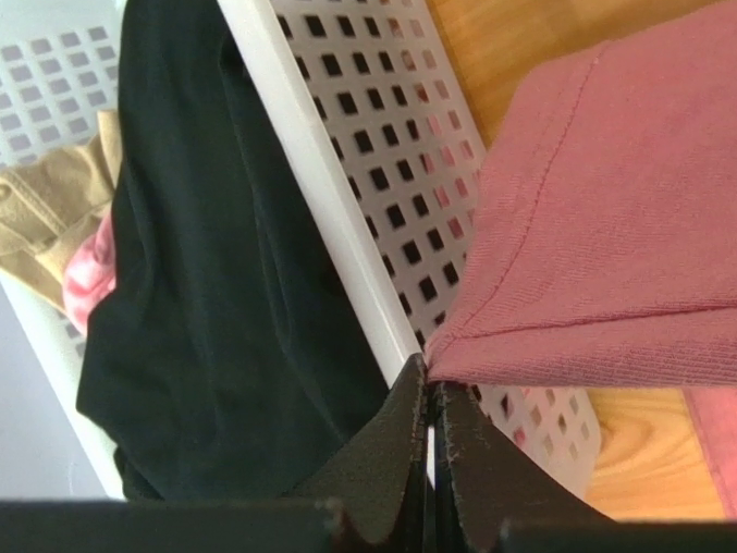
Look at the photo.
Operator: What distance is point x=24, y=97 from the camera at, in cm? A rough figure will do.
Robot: 36 cm
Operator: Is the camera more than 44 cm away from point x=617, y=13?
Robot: no
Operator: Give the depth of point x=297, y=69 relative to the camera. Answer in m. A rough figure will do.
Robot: 0.15 m
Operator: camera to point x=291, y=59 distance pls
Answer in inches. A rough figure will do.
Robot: 6 in
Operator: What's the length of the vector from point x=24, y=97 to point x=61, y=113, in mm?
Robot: 18 mm
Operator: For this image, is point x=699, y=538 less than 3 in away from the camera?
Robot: yes
